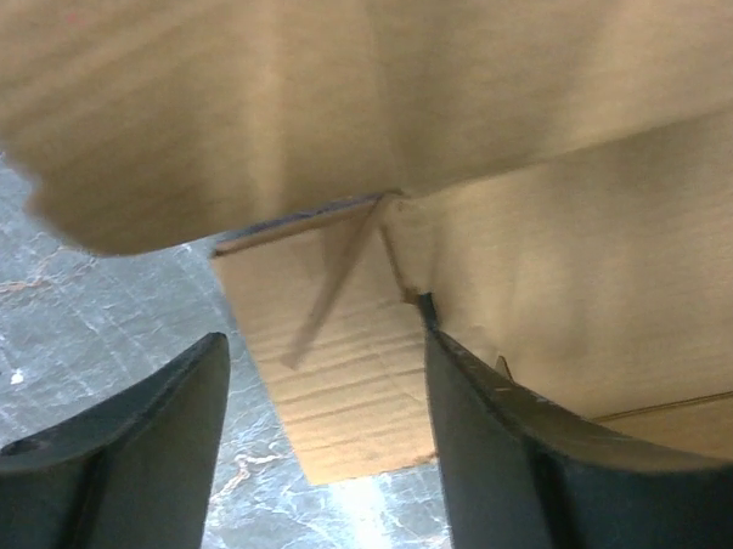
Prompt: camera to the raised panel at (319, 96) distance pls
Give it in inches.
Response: 5

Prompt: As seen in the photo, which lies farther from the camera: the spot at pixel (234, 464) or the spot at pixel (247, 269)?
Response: spot at pixel (234, 464)

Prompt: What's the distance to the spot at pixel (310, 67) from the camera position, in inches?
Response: 5

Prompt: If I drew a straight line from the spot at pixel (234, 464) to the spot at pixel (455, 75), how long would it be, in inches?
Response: 6

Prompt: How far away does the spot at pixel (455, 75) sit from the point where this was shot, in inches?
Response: 5

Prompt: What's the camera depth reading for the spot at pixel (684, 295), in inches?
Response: 6

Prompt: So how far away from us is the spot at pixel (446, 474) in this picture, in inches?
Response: 5

